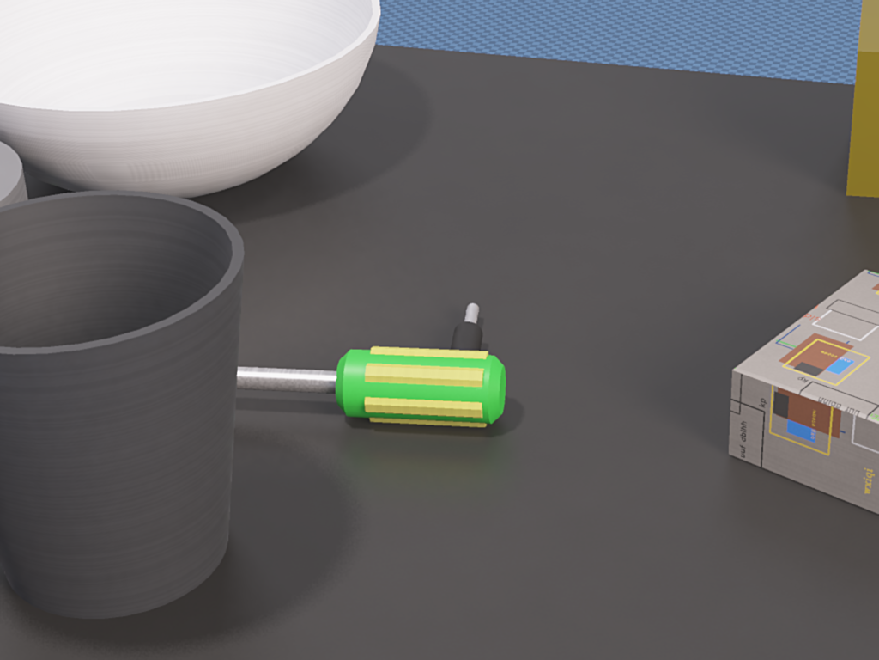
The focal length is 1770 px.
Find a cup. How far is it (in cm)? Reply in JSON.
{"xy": [119, 406], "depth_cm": 43.5}
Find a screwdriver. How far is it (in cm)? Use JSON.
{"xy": [400, 385], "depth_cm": 54.2}
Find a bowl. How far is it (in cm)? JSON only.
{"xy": [170, 70], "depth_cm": 78.4}
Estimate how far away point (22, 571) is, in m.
0.47
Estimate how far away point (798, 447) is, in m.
0.51
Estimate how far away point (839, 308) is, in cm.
54.4
